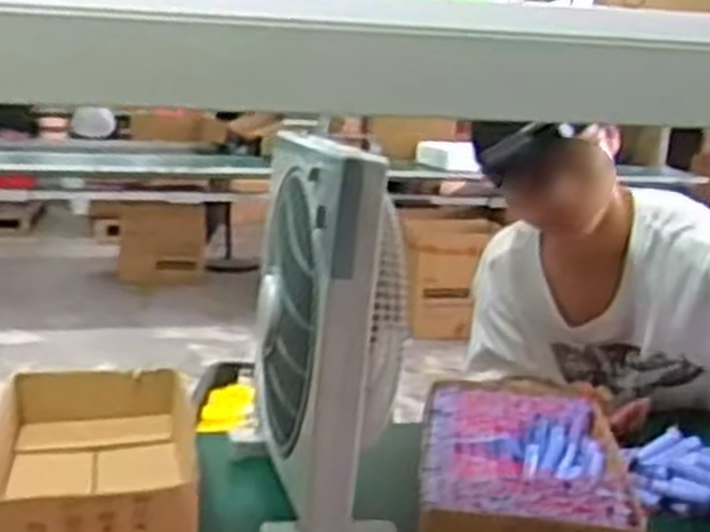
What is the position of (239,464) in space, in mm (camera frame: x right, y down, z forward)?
(-149, 256, 1253)

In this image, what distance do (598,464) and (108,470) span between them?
593 millimetres

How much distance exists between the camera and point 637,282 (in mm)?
1316

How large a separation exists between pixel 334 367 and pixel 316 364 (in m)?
0.022

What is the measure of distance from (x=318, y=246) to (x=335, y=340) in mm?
94

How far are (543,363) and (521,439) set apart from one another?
31.4 centimetres

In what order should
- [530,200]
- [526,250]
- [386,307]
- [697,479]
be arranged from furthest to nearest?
[526,250], [530,200], [697,479], [386,307]

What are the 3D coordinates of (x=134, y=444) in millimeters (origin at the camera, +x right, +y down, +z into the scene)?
(-286, 231, 1254)

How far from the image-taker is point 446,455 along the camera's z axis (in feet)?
3.603

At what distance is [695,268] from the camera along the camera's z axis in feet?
4.045

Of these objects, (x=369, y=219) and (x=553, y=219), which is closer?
(x=369, y=219)

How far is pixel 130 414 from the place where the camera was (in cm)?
131.3

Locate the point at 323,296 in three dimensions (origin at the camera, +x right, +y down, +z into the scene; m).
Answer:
(-0.030, 0.029, 0.929)

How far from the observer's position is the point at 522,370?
154.9cm

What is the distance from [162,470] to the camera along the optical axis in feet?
3.957

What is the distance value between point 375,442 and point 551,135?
397 mm

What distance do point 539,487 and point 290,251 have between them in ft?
1.183

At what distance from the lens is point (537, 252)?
4.649 feet

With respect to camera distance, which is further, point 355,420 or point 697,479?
point 697,479

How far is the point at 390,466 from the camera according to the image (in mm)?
1034

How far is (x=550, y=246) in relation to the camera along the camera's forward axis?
1.394 metres

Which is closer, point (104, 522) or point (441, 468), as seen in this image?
point (104, 522)

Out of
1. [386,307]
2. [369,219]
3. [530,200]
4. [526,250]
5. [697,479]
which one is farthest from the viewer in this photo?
[526,250]
